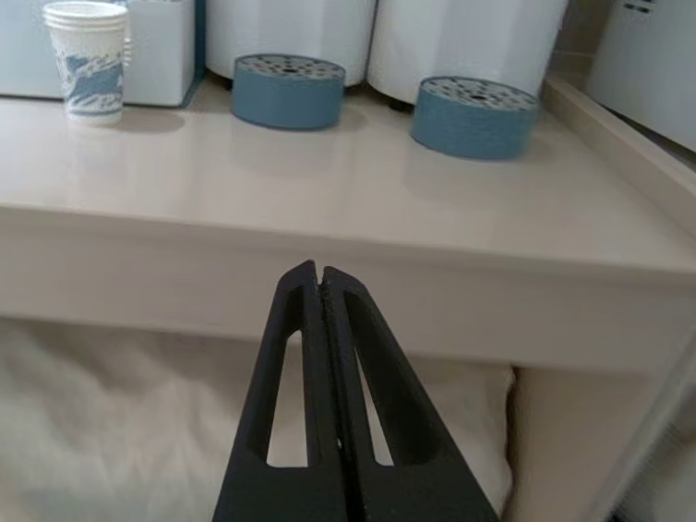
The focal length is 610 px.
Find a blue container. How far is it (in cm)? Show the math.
Location: (474, 112)
Endpoints: (415, 105), (530, 132)
Size in the image = √((530 - 415)² + (132 - 105)²) = 118 px
Actual size ≈ 11.4 cm
Depth = focal length · actual size / size in the image = 610 · 11.4 / 118 = 58.9 cm
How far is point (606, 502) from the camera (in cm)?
58.5
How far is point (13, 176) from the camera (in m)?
0.476
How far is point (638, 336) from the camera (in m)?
0.468
